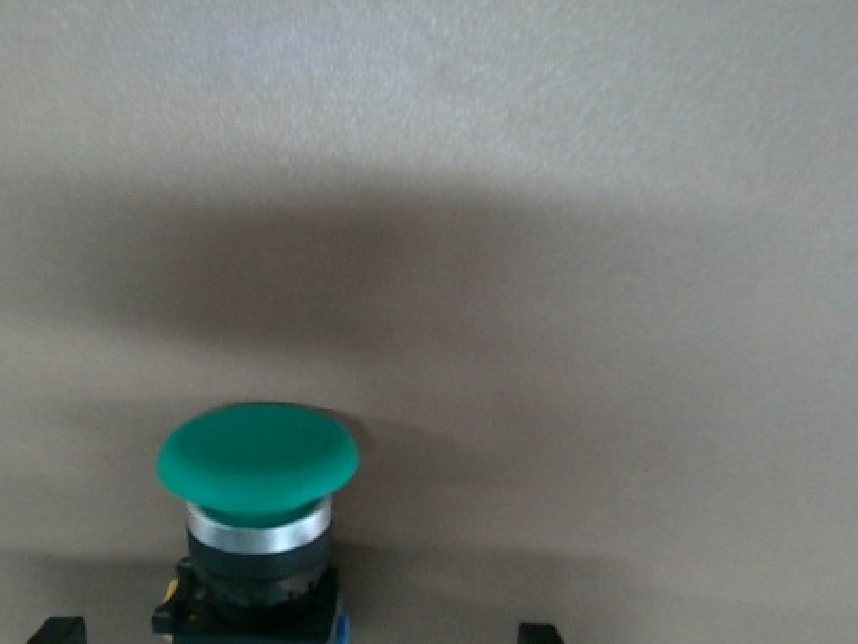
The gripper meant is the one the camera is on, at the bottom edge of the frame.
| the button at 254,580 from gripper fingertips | 3.4cm |
